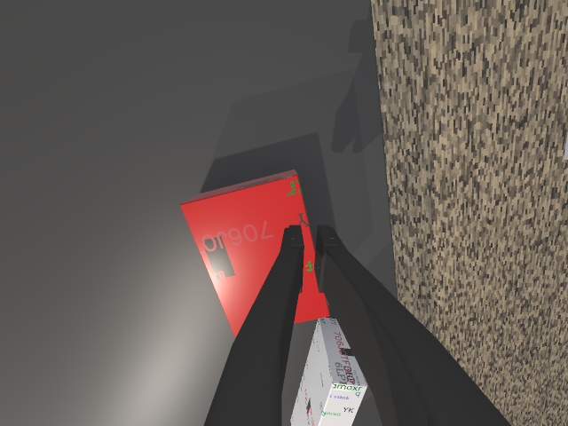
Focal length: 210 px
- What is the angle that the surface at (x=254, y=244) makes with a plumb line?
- 90 degrees.
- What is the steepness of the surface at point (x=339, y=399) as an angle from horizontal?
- 0 degrees.
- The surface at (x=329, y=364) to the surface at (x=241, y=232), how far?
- 12 centimetres.
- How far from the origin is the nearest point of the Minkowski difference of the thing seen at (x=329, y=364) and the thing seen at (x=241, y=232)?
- 3 centimetres.
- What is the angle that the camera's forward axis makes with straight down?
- 17 degrees.
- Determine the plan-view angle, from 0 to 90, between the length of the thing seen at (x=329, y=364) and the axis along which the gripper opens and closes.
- 80 degrees.
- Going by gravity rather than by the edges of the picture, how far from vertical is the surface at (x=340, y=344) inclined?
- 0 degrees.
